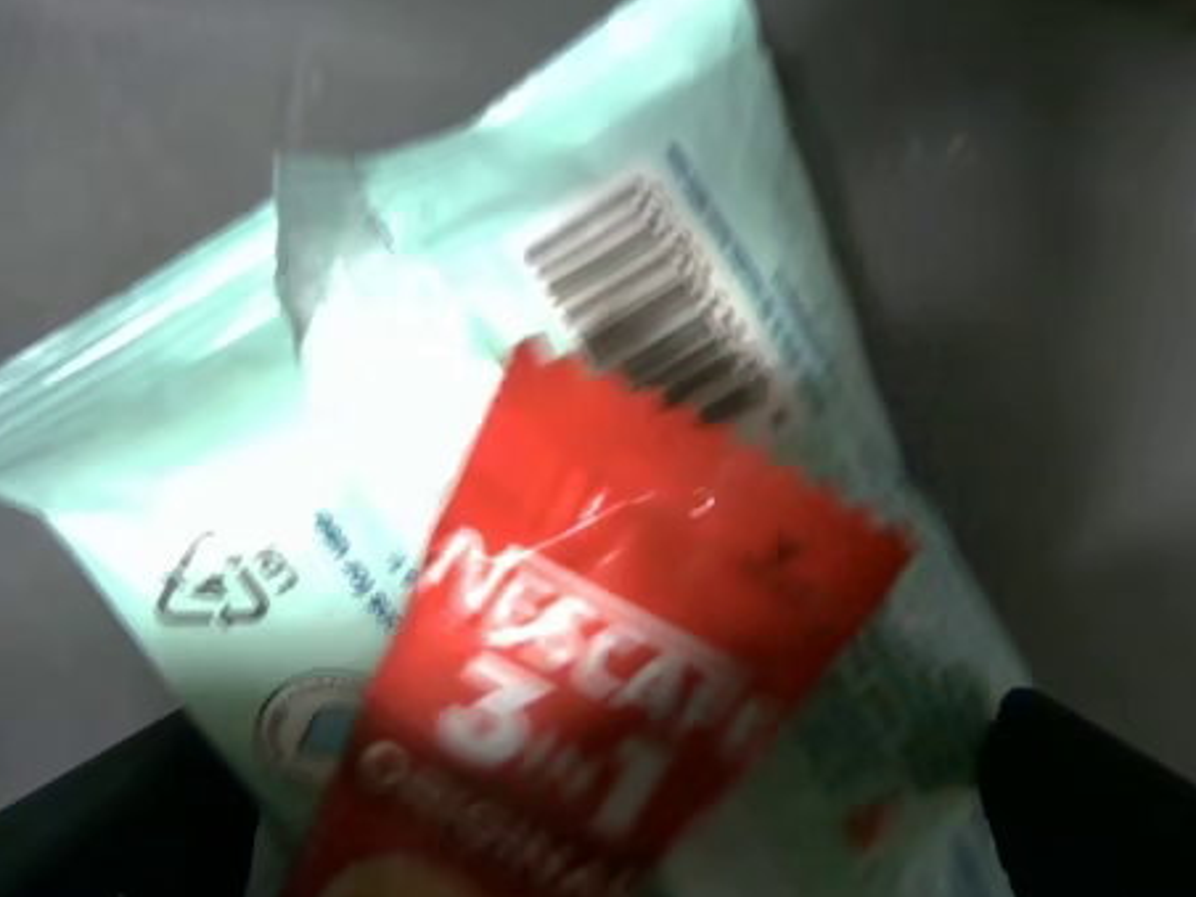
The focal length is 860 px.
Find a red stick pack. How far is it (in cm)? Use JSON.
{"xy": [652, 583], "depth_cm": 7.0}
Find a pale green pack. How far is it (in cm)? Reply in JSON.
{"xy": [599, 223], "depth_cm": 7.9}
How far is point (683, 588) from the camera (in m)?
0.070
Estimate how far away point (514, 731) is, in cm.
7.2
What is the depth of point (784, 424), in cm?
8.2
